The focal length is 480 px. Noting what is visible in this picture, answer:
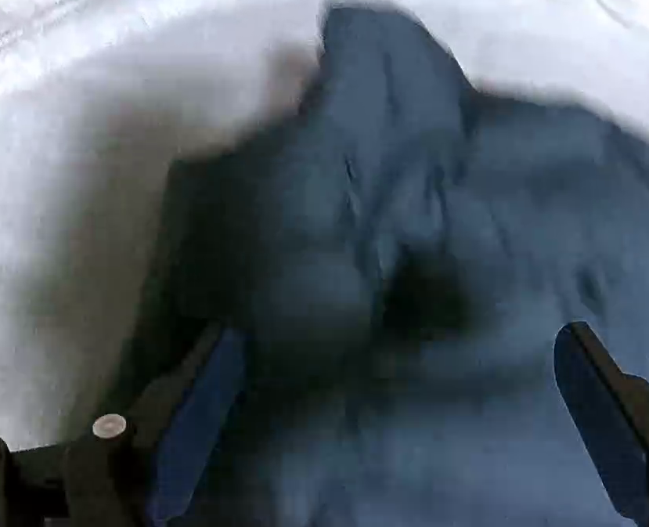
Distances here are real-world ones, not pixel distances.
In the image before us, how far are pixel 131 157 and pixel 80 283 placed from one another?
7.5 cm

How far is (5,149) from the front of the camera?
0.747 ft

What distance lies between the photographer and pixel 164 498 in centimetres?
7.3

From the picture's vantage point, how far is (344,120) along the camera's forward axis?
191 millimetres

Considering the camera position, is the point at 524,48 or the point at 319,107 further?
the point at 524,48

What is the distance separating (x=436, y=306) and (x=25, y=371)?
0.617 ft

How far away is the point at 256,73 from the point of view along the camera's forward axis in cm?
28.2

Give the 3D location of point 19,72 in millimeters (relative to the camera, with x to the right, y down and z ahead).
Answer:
(-200, -111, 243)

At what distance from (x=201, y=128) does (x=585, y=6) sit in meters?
0.42

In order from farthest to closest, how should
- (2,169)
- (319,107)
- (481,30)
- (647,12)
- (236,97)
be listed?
(647,12) > (481,30) > (236,97) > (2,169) > (319,107)

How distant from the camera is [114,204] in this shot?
0.757 feet

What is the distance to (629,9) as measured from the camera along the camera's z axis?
0.42m

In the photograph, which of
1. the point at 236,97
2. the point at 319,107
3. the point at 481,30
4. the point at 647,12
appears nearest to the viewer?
the point at 319,107

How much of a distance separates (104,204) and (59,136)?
0.181ft

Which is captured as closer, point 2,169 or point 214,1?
point 2,169

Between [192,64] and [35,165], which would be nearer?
[35,165]

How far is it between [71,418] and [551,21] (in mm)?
485

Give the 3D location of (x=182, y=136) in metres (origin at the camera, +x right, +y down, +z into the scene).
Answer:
(-0.081, -0.068, 0.254)

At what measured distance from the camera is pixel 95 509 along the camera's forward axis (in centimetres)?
5.9

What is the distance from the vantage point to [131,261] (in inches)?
8.75

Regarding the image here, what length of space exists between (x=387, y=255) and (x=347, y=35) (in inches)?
4.15

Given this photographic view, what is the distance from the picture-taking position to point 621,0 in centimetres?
42.7

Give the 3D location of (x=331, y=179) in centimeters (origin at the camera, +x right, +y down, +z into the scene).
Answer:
(0.2, -3.1, 17.9)
